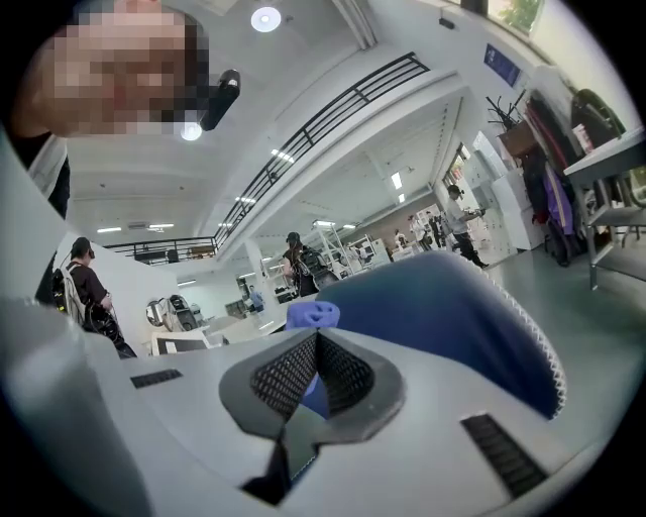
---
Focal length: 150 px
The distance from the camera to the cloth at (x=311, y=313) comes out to 0.21 m.
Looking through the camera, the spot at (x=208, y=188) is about 4.99 m away.
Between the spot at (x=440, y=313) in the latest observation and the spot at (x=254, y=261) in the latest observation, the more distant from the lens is the spot at (x=254, y=261) in the latest observation.
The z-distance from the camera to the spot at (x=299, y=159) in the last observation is 2.77 m.
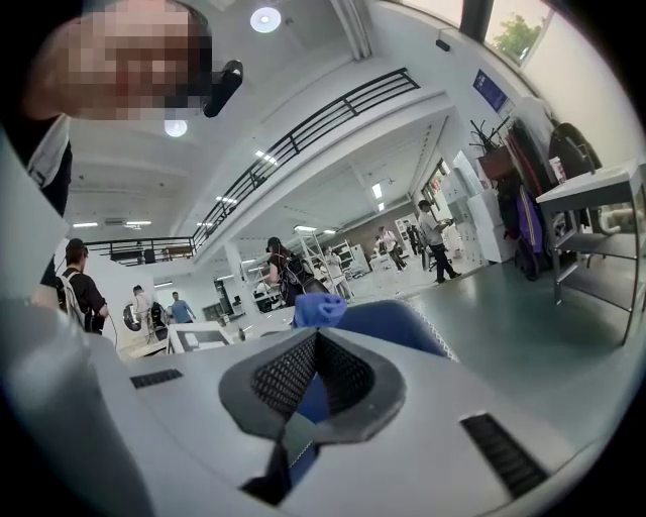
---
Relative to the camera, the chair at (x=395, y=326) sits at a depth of 0.24 m.
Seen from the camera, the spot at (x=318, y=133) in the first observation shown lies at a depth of 2.59 m.
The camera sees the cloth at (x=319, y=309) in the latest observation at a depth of 0.20 m.
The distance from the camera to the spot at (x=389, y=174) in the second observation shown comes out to 3.95 m.
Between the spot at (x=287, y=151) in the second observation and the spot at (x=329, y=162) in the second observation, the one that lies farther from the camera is the spot at (x=287, y=151) in the second observation.
